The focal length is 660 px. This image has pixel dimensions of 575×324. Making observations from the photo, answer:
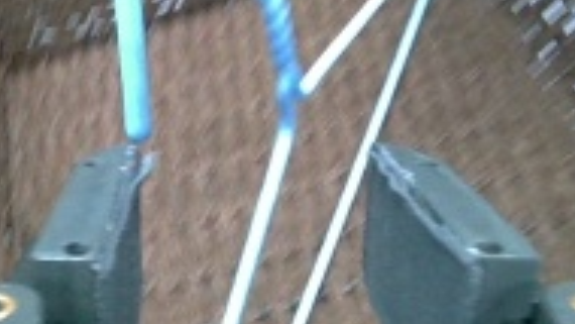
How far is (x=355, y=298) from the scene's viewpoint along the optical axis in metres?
0.263

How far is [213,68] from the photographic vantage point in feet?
1.106

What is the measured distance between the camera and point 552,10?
291 mm

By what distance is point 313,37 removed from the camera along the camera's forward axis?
1.112ft

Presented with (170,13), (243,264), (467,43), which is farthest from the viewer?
(170,13)

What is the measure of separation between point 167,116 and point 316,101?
0.073 meters

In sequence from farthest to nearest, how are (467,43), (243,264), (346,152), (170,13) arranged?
(170,13), (467,43), (346,152), (243,264)

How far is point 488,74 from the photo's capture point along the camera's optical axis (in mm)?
312

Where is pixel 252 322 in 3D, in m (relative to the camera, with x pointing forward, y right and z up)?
(0.261, -0.015, -0.063)

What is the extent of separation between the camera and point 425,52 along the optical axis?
0.324 metres

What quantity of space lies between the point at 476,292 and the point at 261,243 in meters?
0.205

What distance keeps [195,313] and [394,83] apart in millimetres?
140

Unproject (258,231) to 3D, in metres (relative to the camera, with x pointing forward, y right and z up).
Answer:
(0.282, -0.013, -0.030)

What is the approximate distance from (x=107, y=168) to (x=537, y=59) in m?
0.258

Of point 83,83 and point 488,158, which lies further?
point 83,83

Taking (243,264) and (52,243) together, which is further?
(243,264)

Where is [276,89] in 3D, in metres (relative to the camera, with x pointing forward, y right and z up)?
(0.323, -0.006, 0.035)

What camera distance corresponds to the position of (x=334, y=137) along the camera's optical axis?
305 millimetres

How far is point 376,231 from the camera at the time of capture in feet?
0.361

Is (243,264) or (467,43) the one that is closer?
(243,264)

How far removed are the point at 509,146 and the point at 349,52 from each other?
0.088m

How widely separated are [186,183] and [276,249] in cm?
5.5

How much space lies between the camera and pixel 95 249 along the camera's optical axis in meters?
0.074
